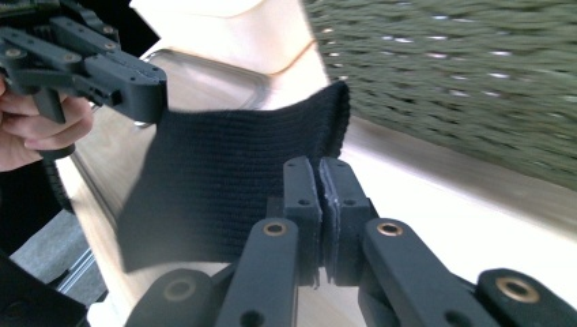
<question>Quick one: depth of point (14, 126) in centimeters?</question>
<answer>20.1</answer>
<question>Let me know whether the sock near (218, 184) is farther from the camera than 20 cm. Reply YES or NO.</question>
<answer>NO</answer>
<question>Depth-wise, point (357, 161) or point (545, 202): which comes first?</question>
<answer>point (545, 202)</answer>
